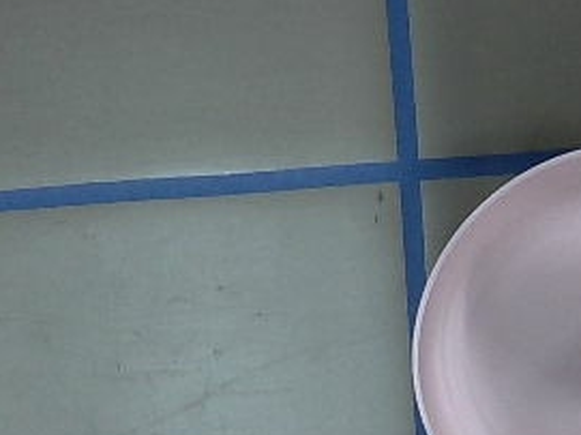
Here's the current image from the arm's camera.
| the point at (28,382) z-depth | 50.9cm |
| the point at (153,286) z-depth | 49.6cm |
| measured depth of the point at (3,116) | 49.3cm |
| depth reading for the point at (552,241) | 46.5cm |
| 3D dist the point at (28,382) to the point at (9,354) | 1.7cm |
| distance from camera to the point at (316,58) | 47.4cm |
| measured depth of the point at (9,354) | 50.9cm |
